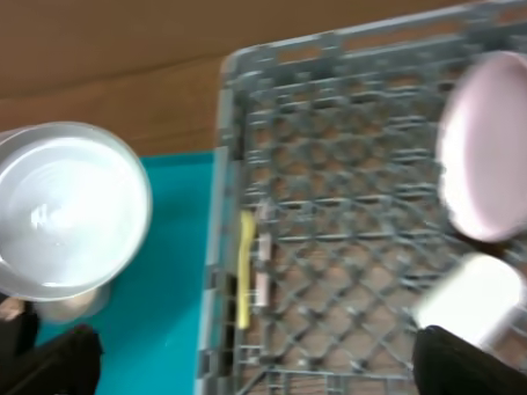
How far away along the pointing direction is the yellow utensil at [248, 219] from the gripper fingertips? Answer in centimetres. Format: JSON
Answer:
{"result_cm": 39.5}
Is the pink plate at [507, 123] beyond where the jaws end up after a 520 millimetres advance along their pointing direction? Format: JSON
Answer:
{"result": false}
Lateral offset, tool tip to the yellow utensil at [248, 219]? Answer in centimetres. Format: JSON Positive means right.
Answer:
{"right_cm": -1.4}
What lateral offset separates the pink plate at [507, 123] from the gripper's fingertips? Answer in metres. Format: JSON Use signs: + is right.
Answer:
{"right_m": 0.246}
